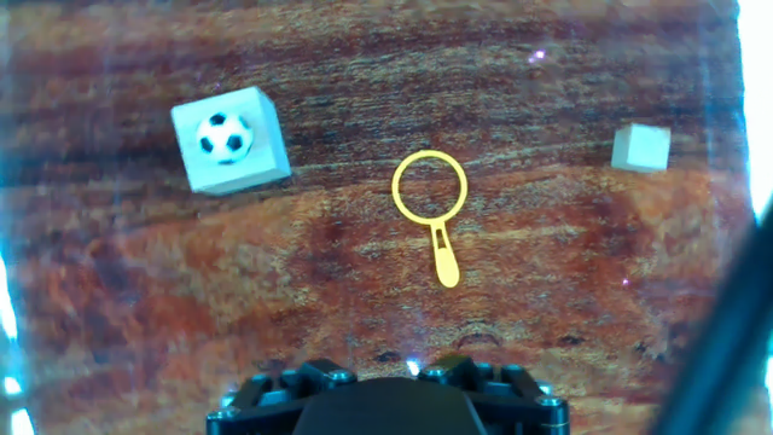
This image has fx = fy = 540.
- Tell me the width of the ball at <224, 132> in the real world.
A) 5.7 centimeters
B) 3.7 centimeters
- B
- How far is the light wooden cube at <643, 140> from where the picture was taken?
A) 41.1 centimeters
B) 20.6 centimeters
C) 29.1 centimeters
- A
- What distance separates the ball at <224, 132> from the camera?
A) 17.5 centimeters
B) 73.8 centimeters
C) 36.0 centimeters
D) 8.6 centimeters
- C
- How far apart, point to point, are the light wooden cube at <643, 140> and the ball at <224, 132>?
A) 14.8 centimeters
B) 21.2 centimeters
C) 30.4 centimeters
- C
